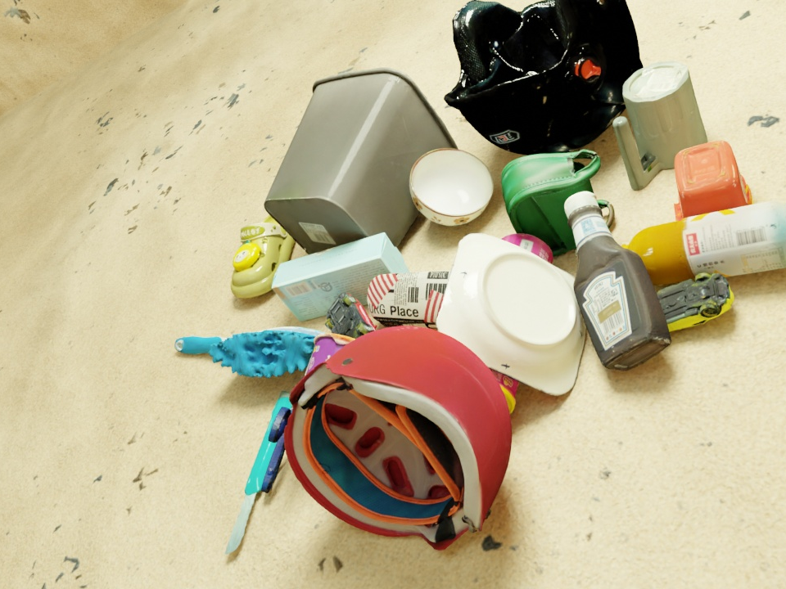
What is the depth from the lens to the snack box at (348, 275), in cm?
101.5
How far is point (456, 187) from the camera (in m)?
0.999
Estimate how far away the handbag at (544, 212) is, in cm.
88.0
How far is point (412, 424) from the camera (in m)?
0.642
